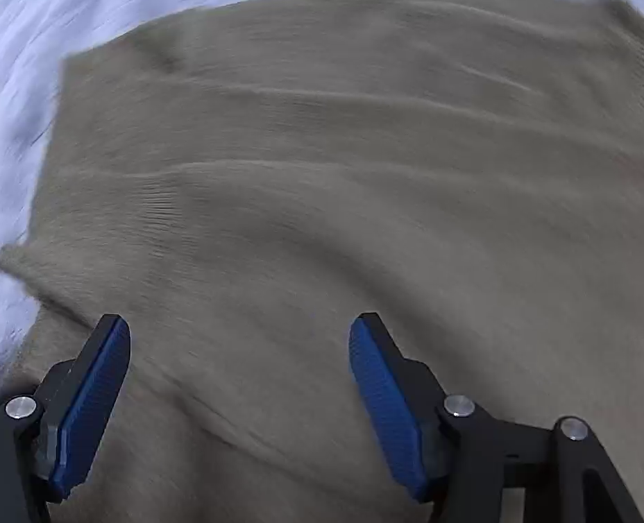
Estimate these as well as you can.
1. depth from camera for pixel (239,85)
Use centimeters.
21.7 cm
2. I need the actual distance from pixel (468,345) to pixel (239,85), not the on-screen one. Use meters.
0.176 m
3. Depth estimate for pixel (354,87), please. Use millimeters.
199 mm
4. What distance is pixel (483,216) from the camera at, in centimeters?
17.2 cm
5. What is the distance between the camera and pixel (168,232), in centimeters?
20.7 cm
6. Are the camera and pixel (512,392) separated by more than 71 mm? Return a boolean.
True
